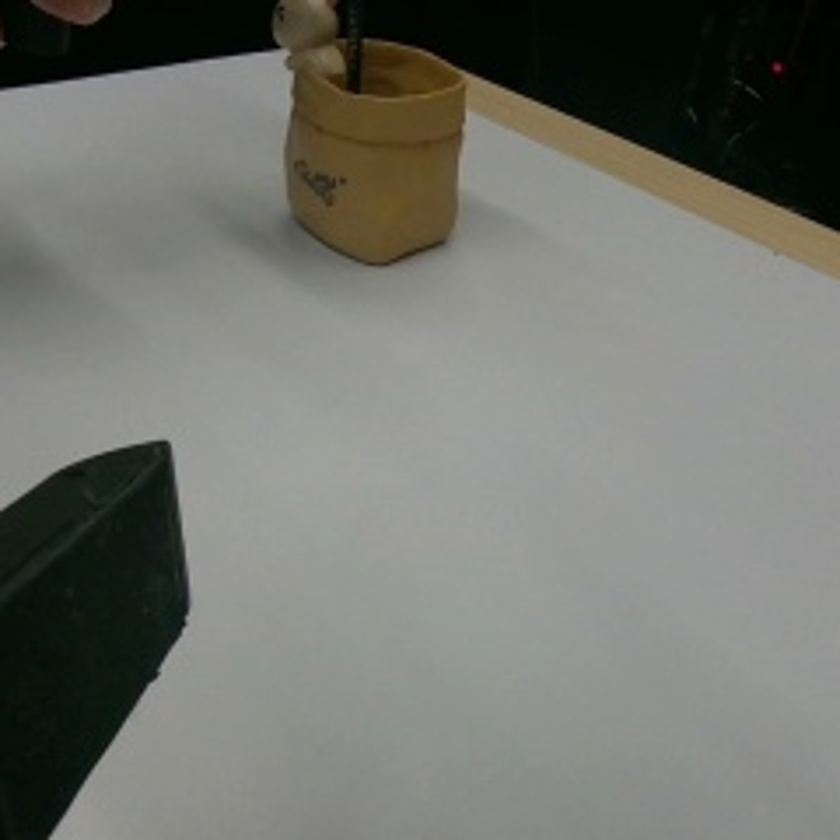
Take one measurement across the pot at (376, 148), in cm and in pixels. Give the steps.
True size ~ 7.5 cm
Opposite edges: (289, 145), (456, 159)
Apparent size = sqrt((456 - 289)**2 + (159 - 145)**2) = 168 px
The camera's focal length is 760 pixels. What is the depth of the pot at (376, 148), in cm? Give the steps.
Depth = focal length * true size / apparent size = 760 * 7.5 / 168 = 33.9 cm
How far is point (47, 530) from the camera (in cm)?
6.5
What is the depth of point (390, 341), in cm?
30.6
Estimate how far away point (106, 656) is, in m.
0.071
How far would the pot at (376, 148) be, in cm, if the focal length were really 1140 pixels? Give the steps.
Depth = focal length * true size / apparent size = 1140 * 7.5 / 168 = 50.9 cm
